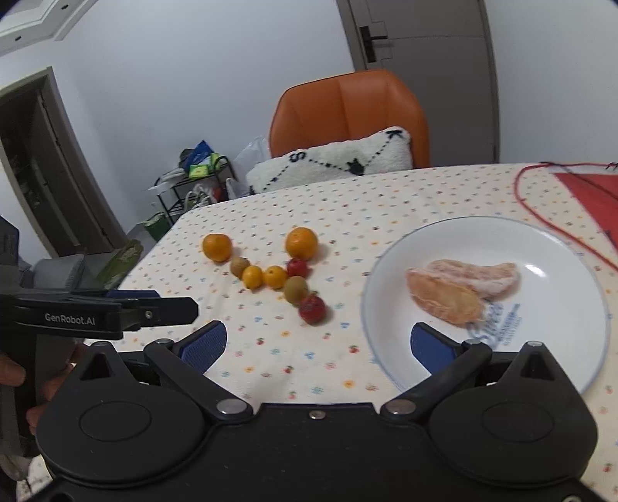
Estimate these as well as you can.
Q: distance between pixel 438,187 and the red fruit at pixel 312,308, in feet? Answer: 0.9 feet
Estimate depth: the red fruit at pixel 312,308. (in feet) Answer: 0.8 feet
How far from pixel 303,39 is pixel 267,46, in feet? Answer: 0.8 feet
